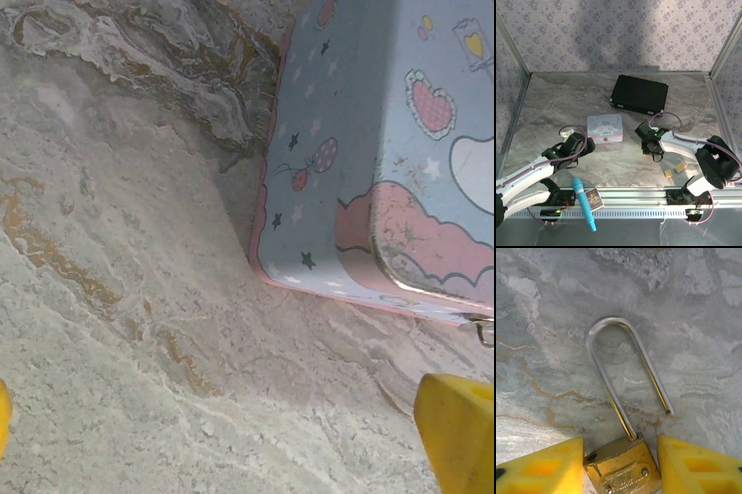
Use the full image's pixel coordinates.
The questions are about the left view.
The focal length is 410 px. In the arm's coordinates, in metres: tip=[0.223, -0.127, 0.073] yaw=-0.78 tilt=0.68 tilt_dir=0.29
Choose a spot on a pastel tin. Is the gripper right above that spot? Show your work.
Pastel tin: pixel (384, 155)
Where the gripper would land: (150, 364)
Error right in the image ≈ 0.040 m
Error up in the image ≈ 0.058 m
Image right, in the arm's axes = (cos(yaw), sin(yaw)) = (cos(-0.78), sin(-0.78)) = (0.711, -0.703)
Image up, in the arm's axes = (-sin(yaw), cos(yaw)) = (0.703, 0.711)
Move = error right * image right + error up * image up = 0.040 * (0.711, -0.703) + 0.058 * (0.703, 0.711) = (0.069, 0.013) m
New position = tip + move = (0.223, -0.127) + (0.069, 0.013) = (0.292, -0.114) m
Length of the move = sqrt(0.069^2 + 0.013^2) = 0.070 m
Lined up (within 0.02 m)? 0.070 >= 0.02, so no
